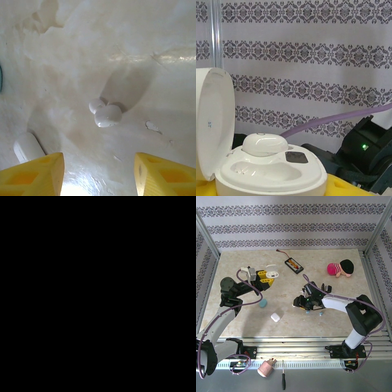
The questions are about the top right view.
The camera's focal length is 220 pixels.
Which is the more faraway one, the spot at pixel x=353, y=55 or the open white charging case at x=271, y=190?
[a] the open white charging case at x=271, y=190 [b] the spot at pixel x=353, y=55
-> b
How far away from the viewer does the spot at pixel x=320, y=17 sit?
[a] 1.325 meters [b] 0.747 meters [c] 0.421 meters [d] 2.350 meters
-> b
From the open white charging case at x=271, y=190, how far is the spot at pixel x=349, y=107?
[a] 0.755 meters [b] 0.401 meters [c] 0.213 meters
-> a
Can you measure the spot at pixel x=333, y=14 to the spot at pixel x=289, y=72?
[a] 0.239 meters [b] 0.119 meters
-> a
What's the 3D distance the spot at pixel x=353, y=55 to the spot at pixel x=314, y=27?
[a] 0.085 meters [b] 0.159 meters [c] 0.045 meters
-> b
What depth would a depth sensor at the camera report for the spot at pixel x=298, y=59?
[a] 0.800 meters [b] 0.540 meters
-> a
